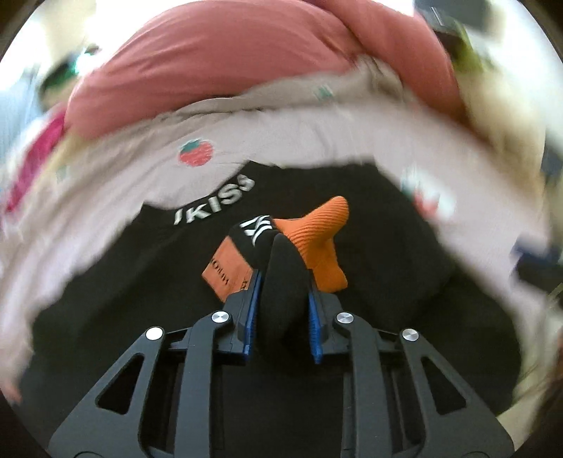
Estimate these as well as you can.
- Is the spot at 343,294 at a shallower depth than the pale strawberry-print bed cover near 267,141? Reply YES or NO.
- YES
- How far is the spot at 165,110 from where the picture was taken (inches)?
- 13.8 in
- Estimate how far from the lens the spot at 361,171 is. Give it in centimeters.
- 22.7 cm
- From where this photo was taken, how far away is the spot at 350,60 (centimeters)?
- 40.7 cm
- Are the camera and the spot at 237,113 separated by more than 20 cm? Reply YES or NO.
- YES
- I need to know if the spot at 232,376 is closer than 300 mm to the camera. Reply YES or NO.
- YES
